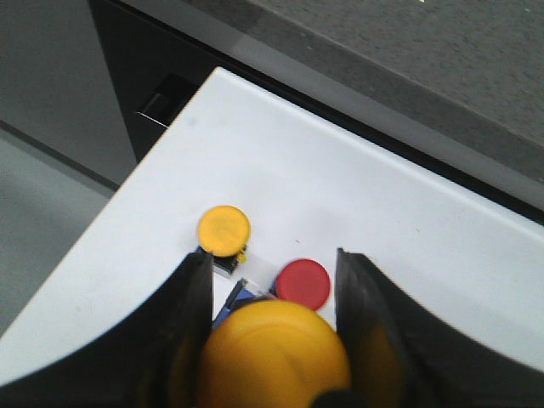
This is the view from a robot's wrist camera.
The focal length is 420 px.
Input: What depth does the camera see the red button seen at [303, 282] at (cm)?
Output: About 28.2 cm.
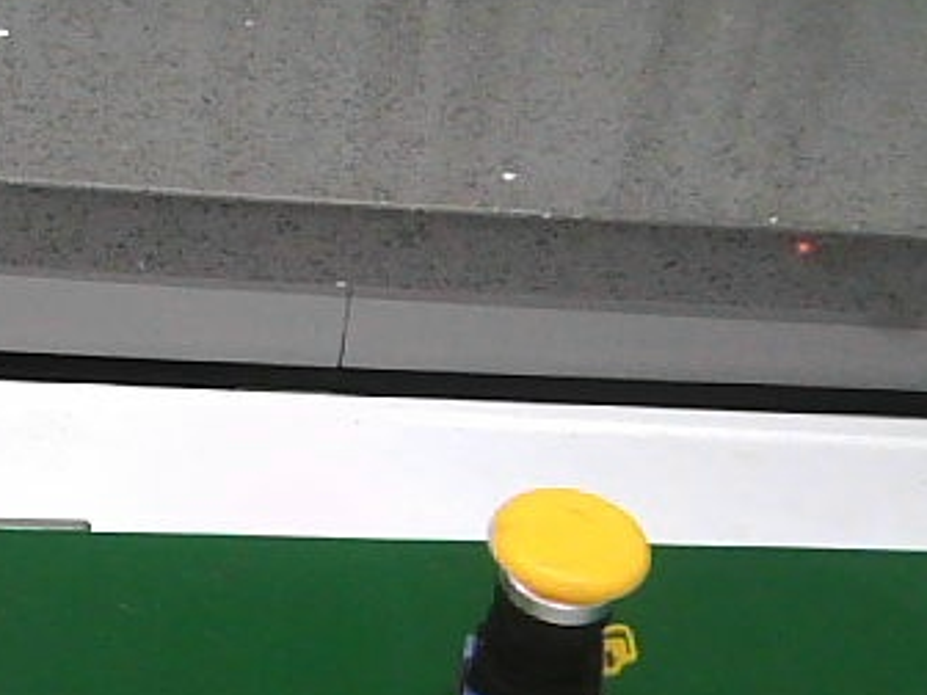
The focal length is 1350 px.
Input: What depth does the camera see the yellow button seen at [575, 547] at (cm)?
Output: About 32.4 cm.
